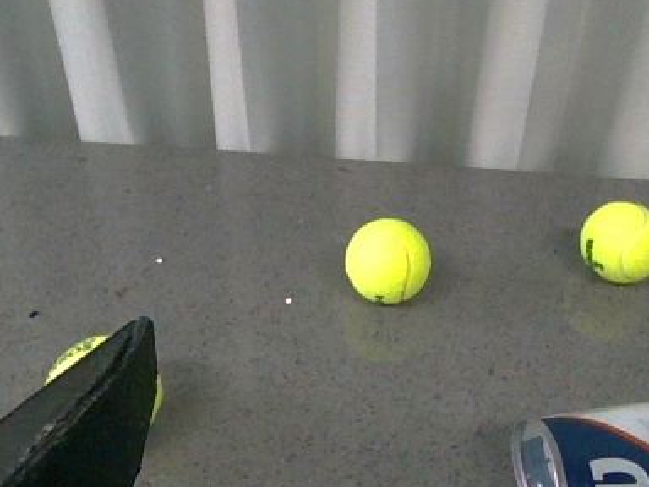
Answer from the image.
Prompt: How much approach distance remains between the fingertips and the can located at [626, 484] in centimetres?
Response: 14.5 centimeters.

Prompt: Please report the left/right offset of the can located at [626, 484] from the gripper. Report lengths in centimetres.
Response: 12.4 centimeters right.

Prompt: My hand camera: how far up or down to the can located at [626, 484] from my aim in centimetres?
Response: 22.1 centimeters down.

